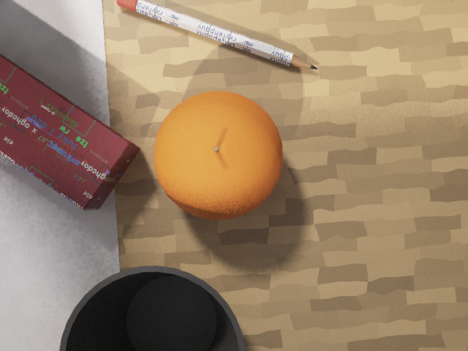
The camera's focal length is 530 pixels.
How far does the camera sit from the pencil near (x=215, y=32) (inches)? 13.5 inches or so.
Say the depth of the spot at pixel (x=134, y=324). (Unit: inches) I'd say 13.3 inches.
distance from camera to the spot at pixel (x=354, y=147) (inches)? 13.7 inches.
